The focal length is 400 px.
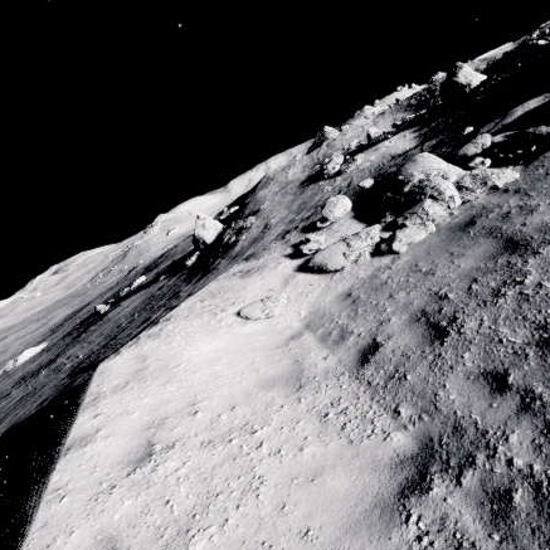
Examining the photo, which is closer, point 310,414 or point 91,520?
point 91,520

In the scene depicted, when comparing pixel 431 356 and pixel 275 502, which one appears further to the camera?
pixel 431 356

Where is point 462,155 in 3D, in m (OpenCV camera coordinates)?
(5.00, -3.22, 10.60)

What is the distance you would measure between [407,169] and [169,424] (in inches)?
350

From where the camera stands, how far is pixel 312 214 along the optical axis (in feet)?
92.0

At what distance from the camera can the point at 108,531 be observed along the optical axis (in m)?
4.12

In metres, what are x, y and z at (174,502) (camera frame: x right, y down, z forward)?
(-1.04, 2.34, 4.35)

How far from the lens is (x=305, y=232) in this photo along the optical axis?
11.8 metres

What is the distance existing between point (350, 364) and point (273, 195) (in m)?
33.5

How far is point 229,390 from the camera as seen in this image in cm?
629

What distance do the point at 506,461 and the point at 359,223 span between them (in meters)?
8.03

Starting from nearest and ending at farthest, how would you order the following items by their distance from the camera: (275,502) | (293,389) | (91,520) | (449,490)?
(449,490)
(275,502)
(91,520)
(293,389)

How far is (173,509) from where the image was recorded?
4.27 meters

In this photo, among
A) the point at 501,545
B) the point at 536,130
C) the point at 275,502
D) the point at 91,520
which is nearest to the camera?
the point at 501,545

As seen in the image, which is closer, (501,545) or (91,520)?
(501,545)

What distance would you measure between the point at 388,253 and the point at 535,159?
418 cm

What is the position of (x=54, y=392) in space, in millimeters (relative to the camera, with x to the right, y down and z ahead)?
(-14646, 7685, 27255)

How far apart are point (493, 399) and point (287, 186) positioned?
35.0 m

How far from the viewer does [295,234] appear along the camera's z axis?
11.9m

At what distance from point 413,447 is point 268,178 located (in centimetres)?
7334

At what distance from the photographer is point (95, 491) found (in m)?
4.66

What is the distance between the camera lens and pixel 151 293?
4110cm

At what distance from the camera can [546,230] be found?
640 cm
